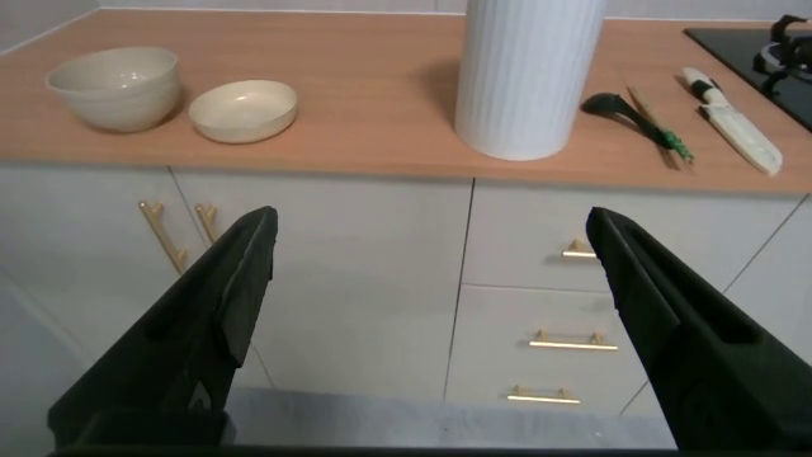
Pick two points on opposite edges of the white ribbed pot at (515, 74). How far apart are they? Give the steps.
True span ~ 12.4 cm
Opposite edges: (460, 68), (584, 83)
Span in pixels = sqrt((584 - 460)**2 + (83 - 68)**2) = 125 px
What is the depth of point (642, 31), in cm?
74.7
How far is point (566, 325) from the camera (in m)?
0.653
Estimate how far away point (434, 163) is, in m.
0.441
